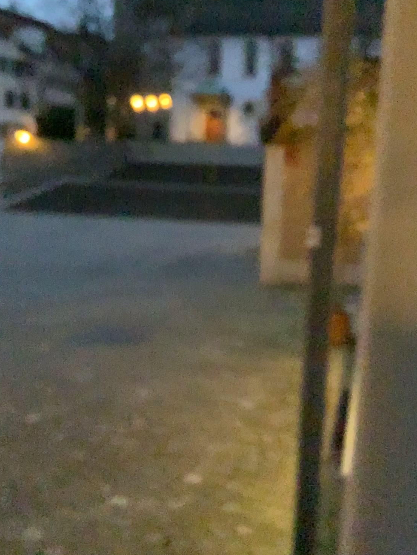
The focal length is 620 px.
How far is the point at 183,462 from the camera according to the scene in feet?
10.5

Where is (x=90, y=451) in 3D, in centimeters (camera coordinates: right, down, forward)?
(-63, 94, 339)

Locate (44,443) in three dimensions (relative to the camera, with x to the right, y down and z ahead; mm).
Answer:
(-907, 922, 3525)

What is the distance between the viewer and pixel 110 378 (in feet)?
15.5

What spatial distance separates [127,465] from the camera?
3205 millimetres

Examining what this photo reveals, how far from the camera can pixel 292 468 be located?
3065 millimetres

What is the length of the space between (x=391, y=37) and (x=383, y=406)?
43cm

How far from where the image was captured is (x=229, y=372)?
15.6 ft

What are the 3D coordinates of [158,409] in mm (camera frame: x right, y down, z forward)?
(-318, 844, 4028)

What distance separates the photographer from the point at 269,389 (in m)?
4.32

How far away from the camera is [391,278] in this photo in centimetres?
72

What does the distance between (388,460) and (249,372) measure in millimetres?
4012

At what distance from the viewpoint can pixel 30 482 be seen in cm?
305

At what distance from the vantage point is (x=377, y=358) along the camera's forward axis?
0.76 metres
